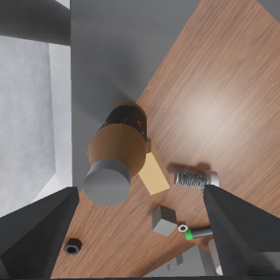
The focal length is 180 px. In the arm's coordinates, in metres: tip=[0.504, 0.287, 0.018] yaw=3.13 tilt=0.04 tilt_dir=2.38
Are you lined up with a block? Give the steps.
Block: at (154, 171)
Where the gripper would land: (142, 164)
Offset right in the picture ≈ 0.012 m
Offset up in the picture ≈ -0.053 m
Picture right, in the arm's axes = (cos(yaw), sin(yaw)) = (cos(3.13), sin(3.13)) = (-1.000, 0.012)
Picture up, in the arm's axes = (-sin(yaw), cos(yaw)) = (-0.012, -1.000)
Move = offset right · picture right + offset up · picture up = 0.012 · (-1.000, 0.012) + (-0.053) · (-0.012, -1.000) = (-0.011, 0.053) m
Target = tip + move = (0.504, 0.287) + (-0.011, 0.053) = (0.493, 0.340) m
Length of the move = √((-0.011)² + 0.053²) = 0.054 m
Lined up (within 0.02 m)? 0.054 ≥ 0.02, so no
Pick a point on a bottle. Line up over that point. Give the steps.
Bottle: at (116, 155)
Where the gripper would land: (142, 164)
Offset right in the picture ≈ -0.017 m
Offset up in the picture ≈ 0.020 m
Picture right, in the arm's axes = (cos(yaw), sin(yaw)) = (cos(3.13), sin(3.13)) = (-1.000, 0.012)
Picture up, in the arm's axes = (-sin(yaw), cos(yaw)) = (-0.012, -1.000)
Move = offset right · picture right + offset up · picture up = -0.017 · (-1.000, 0.012) + 0.020 · (-0.012, -1.000) = (0.017, -0.020) m
Target = tip + move = (0.504, 0.287) + (0.017, -0.020) = (0.521, 0.267) m
Length of the move = √(0.017² + (-0.020)²) = 0.026 m
Lined up to begin with (within 0.02 m)? 0.026 ≥ 0.02, so no
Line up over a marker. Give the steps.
Marker: at (198, 233)
Where the gripper would land: (142, 164)
Offset right in the picture ≈ 0.087 m
Offset up in the picture ≈ -0.201 m
Picture right, in the arm's axes = (cos(yaw), sin(yaw)) = (cos(3.13), sin(3.13)) = (-1.000, 0.012)
Picture up, in the arm's axes = (-sin(yaw), cos(yaw)) = (-0.012, -1.000)
Move = offset right · picture right + offset up · picture up = 0.087 · (-1.000, 0.012) + (-0.201) · (-0.012, -1.000) = (-0.085, 0.202) m
Target = tip + move = (0.504, 0.287) + (-0.085, 0.202) = (0.419, 0.489) m
Length of the move = √((-0.085)² + 0.202²) = 0.219 m
Lined up to begin with (within 0.02 m)? 0.219 ≥ 0.02, so no
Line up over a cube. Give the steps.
Cube: at (164, 220)
Where the gripper would land: (142, 164)
Offset right in the picture ≈ 0.025 m
Offset up in the picture ≈ -0.150 m
Picture right, in the arm's axes = (cos(yaw), sin(yaw)) = (cos(3.13), sin(3.13)) = (-1.000, 0.012)
Picture up, in the arm's axes = (-sin(yaw), cos(yaw)) = (-0.012, -1.000)
Move = offset right · picture right + offset up · picture up = 0.025 · (-1.000, 0.012) + (-0.150) · (-0.012, -1.000) = (-0.023, 0.150) m
Target = tip + move = (0.504, 0.287) + (-0.023, 0.150) = (0.481, 0.437) m
Length of the move = √((-0.023)² + 0.150²) = 0.152 m
Lined up to begin with (within 0.02 m)? 0.152 ≥ 0.02, so no
